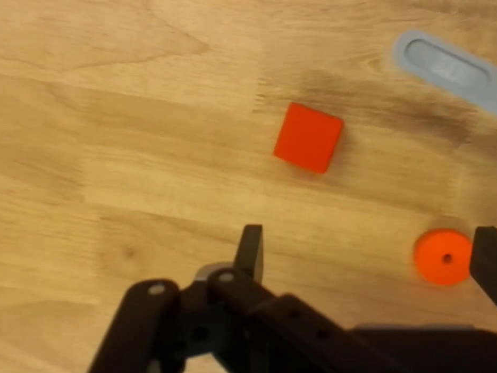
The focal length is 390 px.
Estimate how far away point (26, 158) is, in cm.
26.8
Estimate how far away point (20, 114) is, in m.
0.26
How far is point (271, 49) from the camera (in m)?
0.24
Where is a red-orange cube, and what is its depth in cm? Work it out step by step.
Pixel: (311, 128)
Endpoints: (298, 165), (317, 111)
Apparent size = sqrt((317 - 298)^2 + (165 - 111)^2) = 57 px
Actual size ≈ 3.2 cm
Depth = focal length * actual size / apparent size = 390 * 3.2 / 57 = 21.9 cm
